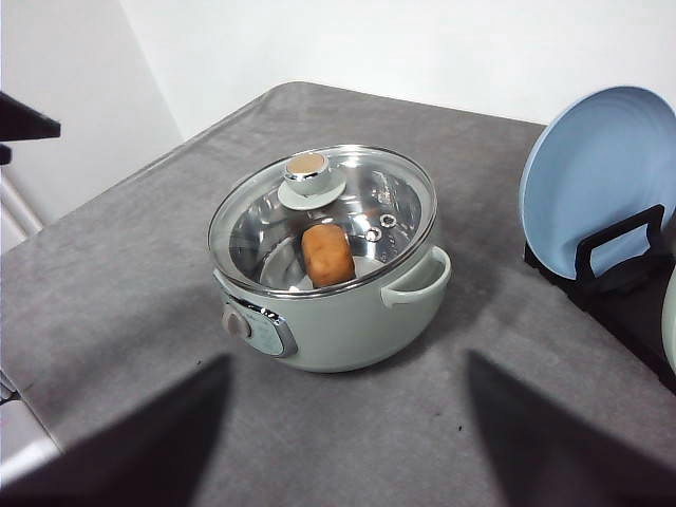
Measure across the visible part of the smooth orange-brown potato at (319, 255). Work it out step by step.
Actual span ≈ 4.9 cm
Edges: (304, 259), (348, 248)
Apparent span = √((348 − 304)² + (259 − 248)²) = 45 px
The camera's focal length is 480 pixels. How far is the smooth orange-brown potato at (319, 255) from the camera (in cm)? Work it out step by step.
Distance = focal length × actual span ÷ apparent span = 480 × 4.9 ÷ 45 = 52.3 cm
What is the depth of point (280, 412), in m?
0.485
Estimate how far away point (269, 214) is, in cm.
56.6
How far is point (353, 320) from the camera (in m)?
0.429
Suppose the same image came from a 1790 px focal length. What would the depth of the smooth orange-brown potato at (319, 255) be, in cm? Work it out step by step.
Distance = focal length × actual span ÷ apparent span = 1790 × 4.9 ÷ 45 = 194.9 cm
